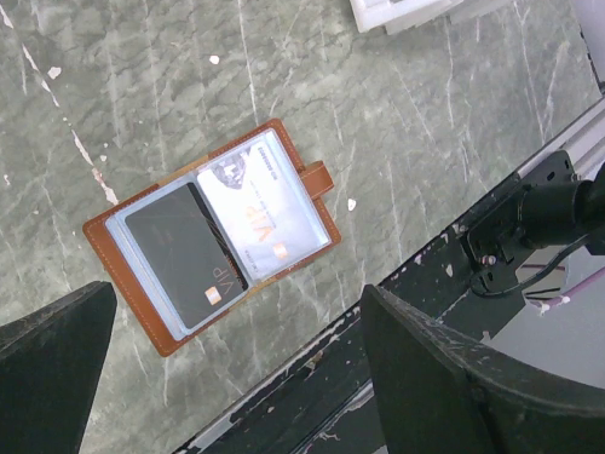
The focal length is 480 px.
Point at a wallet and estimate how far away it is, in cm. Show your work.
Position in the image: (238, 218)
Edges: (183, 167), (260, 288)
Span in the image = √((260 - 183)² + (288 - 167)²) = 143 px
True span ≈ 10.3 cm
Distance from the camera = focal length × true span / span in the image = 480 × 10.3 / 143 = 34.6 cm
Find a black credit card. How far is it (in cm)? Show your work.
Position in the image: (177, 234)
Edges: (158, 200), (219, 309)
Span in the image = √((219 - 158)² + (309 - 200)²) = 125 px
True span ≈ 8.4 cm
Distance from the camera = focal length × true span / span in the image = 480 × 8.4 / 125 = 32.3 cm
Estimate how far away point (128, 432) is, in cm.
30.9
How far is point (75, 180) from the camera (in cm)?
29.9
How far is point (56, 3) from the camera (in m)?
0.30
